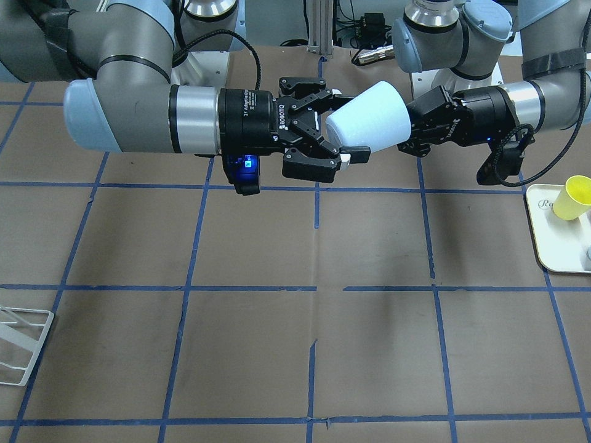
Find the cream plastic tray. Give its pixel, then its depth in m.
(561, 246), 0.918 m
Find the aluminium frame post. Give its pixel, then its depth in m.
(320, 12), 1.094 m
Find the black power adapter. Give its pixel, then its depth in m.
(372, 32), 2.222 m
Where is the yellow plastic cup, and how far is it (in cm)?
(575, 199), 89.9 cm
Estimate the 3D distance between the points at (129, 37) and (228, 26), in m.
0.491
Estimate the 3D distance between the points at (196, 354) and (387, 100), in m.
0.572
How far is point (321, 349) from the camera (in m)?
0.793
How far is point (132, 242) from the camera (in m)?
0.881
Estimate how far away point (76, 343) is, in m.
0.778
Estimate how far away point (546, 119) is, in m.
0.576
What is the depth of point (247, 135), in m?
0.475
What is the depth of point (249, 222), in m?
0.919
